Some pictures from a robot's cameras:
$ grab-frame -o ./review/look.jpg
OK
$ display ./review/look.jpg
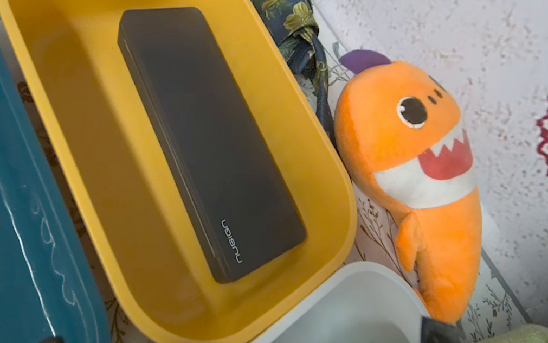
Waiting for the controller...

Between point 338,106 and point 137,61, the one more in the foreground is point 137,61.
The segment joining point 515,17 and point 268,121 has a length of 26.7 cm.
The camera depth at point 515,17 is 36.1 cm.
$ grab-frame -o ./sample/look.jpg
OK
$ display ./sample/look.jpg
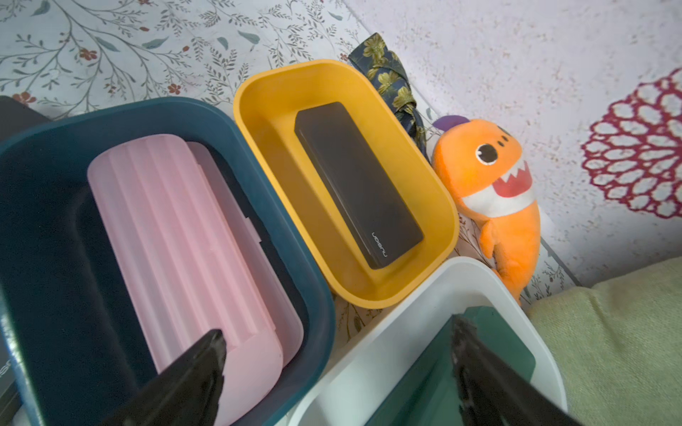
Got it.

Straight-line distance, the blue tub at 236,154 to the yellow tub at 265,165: 3.8 cm.
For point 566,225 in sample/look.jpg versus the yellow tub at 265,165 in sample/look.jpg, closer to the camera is the yellow tub at 265,165 in sample/look.jpg.
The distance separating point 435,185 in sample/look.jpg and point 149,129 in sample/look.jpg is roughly 28.2 cm.
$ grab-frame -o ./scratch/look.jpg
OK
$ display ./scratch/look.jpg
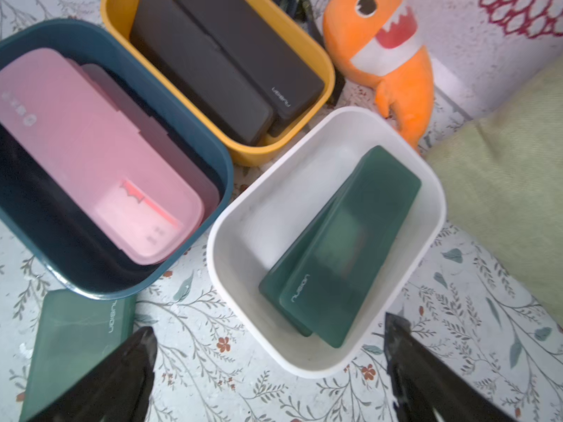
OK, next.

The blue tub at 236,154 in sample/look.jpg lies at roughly 22.4 cm from the camera.
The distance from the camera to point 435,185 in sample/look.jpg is 26.5 cm.
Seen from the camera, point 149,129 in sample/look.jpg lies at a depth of 20.7 cm.
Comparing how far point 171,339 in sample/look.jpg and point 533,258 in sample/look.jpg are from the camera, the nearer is point 171,339 in sample/look.jpg.
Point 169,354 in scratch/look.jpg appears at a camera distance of 23.4 cm.
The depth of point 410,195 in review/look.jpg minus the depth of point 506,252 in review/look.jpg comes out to -14.7 cm.
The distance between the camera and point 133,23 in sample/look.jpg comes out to 29.8 cm.
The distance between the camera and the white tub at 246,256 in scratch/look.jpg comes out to 26.6 cm.
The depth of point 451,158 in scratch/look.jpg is 30.3 cm.
